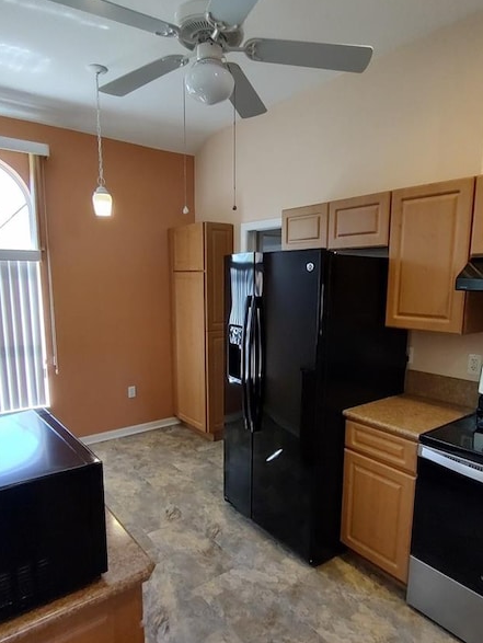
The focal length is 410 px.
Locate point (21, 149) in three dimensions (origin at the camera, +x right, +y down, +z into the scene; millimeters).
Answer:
(-1750, -1355, 3460)

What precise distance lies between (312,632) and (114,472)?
209 cm

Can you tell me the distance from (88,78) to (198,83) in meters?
1.87

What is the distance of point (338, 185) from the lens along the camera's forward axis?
2990mm

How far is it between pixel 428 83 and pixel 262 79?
46.4 inches

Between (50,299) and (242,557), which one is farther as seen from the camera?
(50,299)

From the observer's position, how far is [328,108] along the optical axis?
9.98ft

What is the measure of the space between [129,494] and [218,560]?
39.5 inches

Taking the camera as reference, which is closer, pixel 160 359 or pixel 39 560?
pixel 39 560

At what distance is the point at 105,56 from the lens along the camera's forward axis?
2707mm

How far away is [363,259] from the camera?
224 cm

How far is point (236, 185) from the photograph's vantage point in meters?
3.97

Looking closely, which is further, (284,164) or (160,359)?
(160,359)

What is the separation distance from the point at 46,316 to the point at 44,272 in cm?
38

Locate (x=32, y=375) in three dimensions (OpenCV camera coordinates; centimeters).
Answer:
(-183, 49, 367)

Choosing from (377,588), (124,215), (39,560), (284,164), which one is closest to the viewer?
(39,560)

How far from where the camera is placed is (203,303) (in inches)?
153

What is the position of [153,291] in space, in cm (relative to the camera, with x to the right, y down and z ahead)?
(-90, -29, 433)

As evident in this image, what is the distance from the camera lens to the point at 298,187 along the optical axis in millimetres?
3331

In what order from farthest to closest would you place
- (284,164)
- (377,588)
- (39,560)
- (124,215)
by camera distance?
(124,215), (284,164), (377,588), (39,560)

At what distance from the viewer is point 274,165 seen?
11.7 ft

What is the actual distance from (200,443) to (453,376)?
251 centimetres

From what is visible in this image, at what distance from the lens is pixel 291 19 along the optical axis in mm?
2308
